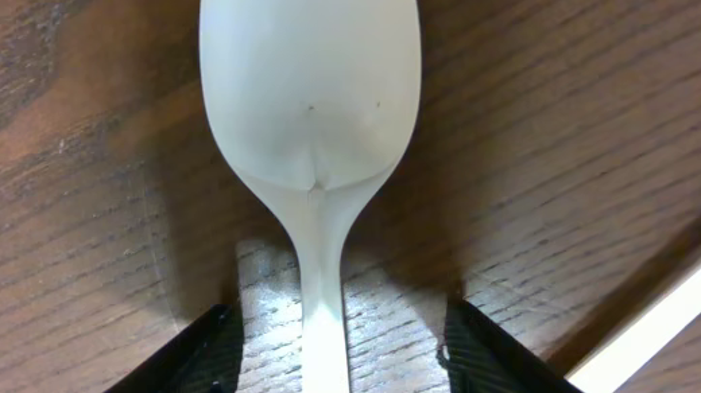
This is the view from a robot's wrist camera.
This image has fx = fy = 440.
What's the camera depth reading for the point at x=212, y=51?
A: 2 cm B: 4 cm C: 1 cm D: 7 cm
D: 7 cm

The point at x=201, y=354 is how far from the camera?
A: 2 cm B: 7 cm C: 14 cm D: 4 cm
B: 7 cm

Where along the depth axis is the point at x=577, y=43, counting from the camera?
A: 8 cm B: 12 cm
A: 8 cm

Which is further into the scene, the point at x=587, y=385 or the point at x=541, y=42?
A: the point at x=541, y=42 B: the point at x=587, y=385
B: the point at x=587, y=385

